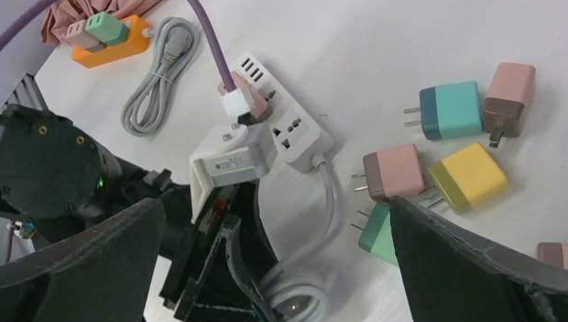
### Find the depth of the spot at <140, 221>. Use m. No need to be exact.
It's about 0.12 m away.

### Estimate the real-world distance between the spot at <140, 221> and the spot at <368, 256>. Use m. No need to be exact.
About 0.26 m, straight-line.

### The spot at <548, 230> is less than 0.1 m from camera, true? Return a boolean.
False

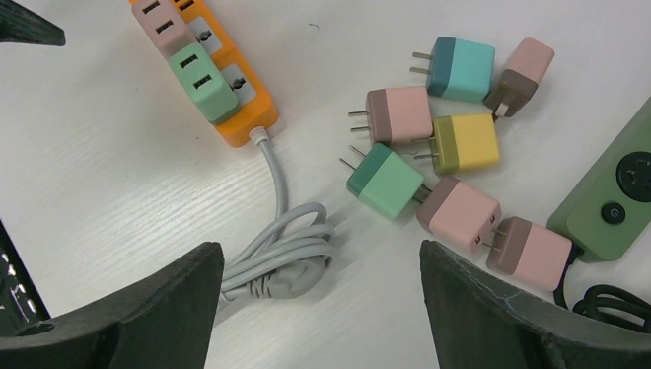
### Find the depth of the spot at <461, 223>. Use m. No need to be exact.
It's about 0.30 m away.

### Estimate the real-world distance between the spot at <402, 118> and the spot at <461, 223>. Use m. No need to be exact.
About 0.09 m, straight-line.

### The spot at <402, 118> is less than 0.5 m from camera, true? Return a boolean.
True

